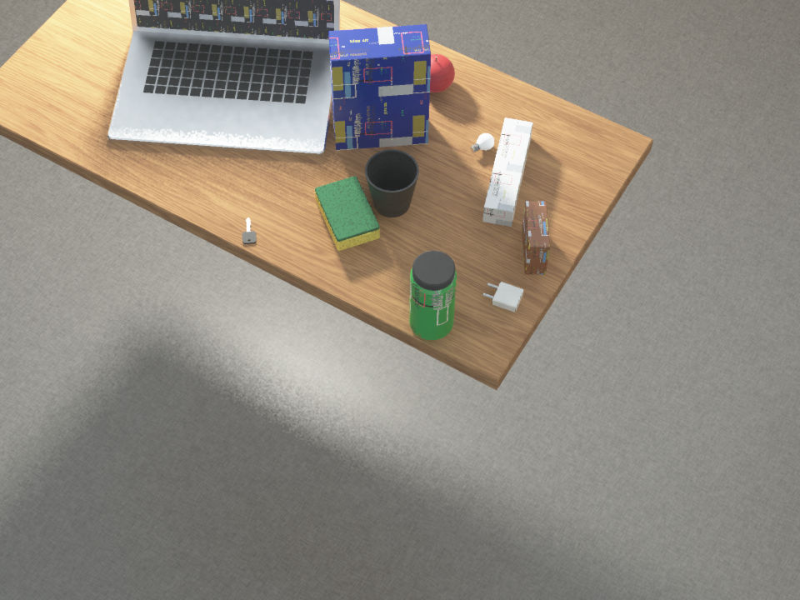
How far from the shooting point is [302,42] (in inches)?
94.57

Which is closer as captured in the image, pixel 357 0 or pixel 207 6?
pixel 207 6

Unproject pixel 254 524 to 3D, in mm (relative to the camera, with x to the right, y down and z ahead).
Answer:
(-296, 458, 2961)

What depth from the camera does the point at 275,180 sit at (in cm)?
226.4

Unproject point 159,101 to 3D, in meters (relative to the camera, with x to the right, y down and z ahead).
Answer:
(-0.386, -0.319, 2.333)

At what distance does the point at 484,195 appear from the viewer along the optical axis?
2250 mm

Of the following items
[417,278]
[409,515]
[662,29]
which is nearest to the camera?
[417,278]

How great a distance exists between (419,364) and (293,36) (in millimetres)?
986

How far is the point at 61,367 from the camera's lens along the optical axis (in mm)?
3158

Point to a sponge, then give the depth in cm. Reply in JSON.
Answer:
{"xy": [347, 212], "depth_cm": 219.3}

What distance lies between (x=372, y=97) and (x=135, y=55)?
1.466ft

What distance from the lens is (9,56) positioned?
364.0 cm

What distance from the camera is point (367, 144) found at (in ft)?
7.513

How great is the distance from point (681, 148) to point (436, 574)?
4.073 feet

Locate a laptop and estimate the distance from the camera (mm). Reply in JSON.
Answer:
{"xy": [227, 76], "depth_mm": 2362}

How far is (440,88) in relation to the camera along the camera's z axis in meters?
2.332

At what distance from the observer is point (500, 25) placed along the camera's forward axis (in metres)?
3.705

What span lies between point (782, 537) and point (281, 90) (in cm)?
140.8

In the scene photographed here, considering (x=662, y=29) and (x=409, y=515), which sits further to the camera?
(x=662, y=29)
